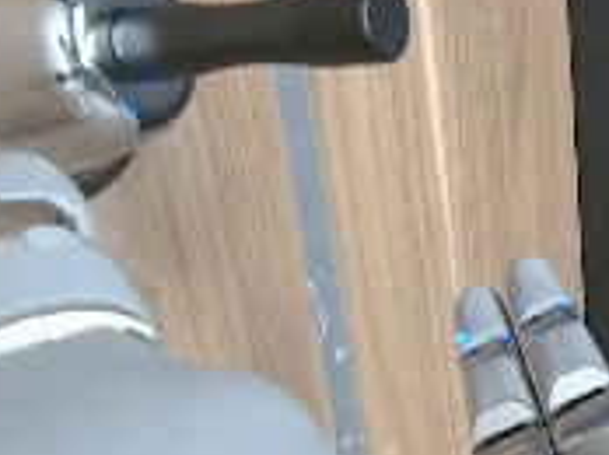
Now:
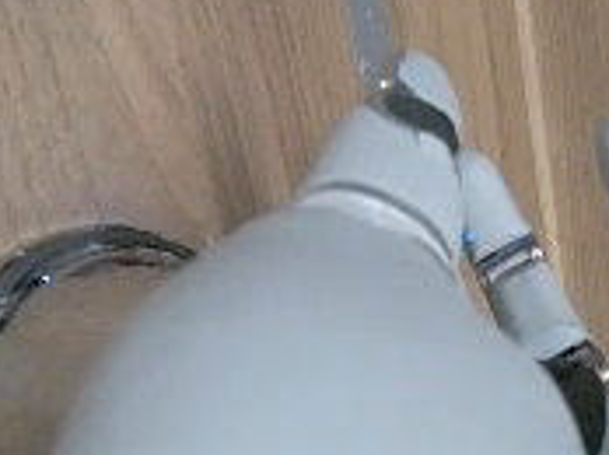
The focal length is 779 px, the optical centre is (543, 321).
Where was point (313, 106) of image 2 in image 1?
out of view
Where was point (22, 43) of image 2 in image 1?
out of view
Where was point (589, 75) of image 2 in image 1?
out of view
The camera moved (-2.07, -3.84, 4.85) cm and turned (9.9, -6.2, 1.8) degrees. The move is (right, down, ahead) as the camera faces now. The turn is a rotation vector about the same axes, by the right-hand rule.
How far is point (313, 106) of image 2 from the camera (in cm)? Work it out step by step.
Same point in image 1: out of view, so can't triangulate
Depth by eye ≈ 23.5 cm
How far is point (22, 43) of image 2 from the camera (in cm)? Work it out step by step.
Same point in image 1: out of view, so can't triangulate
Depth by eye ≈ 16.7 cm
